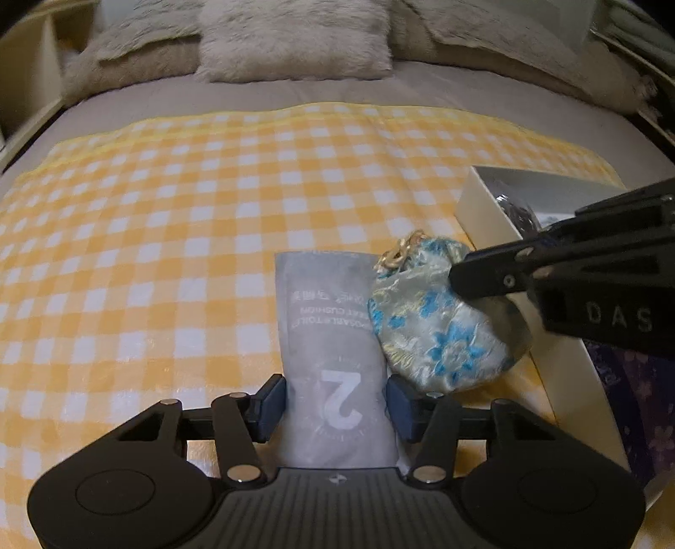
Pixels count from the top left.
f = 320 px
From the look of it, the yellow-and-white checked cloth near [177, 262] is twenty centimetres from the camera.
distance from the flat grey packet near [333, 358] to the plump brocade pouch near [438, 333] is roughly five centimetres
From the viewpoint of this photo, the flat grey packet near [333, 358] is fourteen centimetres away.
The spot at pixel [261, 85] has a depth from the camera of forty-two centimetres.
In the depth comparison of the plump brocade pouch near [438, 333] and the spot at pixel [254, 188], the closer one is the plump brocade pouch near [438, 333].
The camera is separated from the spot at pixel [384, 387] by fourteen centimetres.
From the camera, the spot at pixel [92, 233] is more distant than the spot at pixel [192, 407] by six centimetres.
